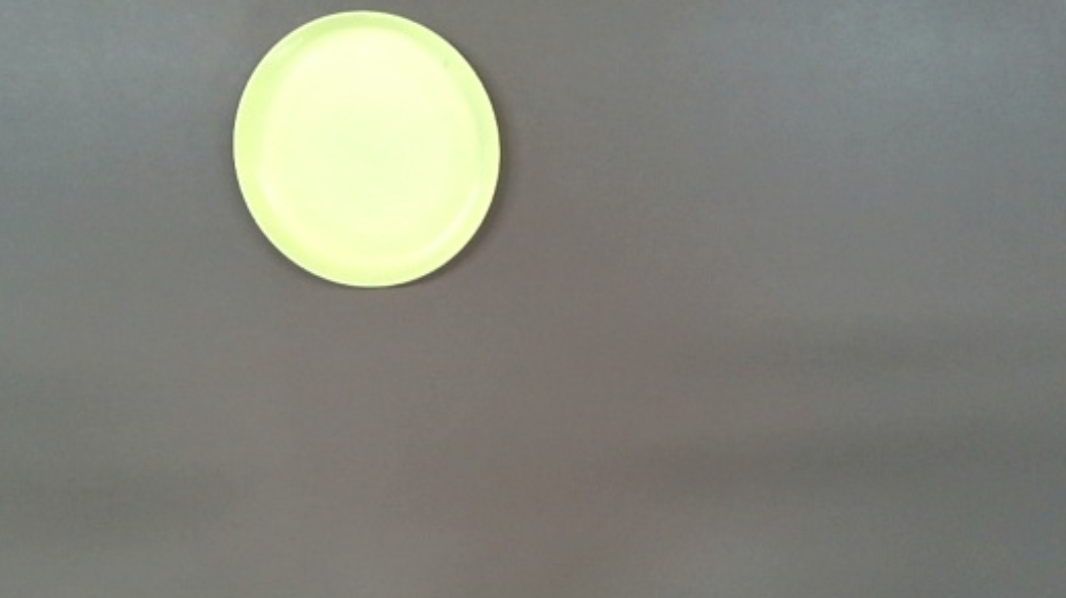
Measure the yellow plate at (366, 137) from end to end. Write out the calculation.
True size ≈ 18.4 cm
Edges: (270, 52), (462, 244)
Size in pixels = √((462 − 270)² + (244 − 52)²) = 272 px
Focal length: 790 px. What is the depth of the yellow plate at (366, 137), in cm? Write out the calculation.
Distance from the camera = focal length × true size / size in pixels = 790 × 18.4 / 272 = 53.4 cm
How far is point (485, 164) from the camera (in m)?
0.556
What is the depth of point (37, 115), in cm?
55.9
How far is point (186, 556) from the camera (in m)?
0.657
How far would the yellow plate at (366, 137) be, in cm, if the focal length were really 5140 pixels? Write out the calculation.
Distance from the camera = focal length × true size / size in pixels = 5140 × 18.4 / 272 = 347.7 cm
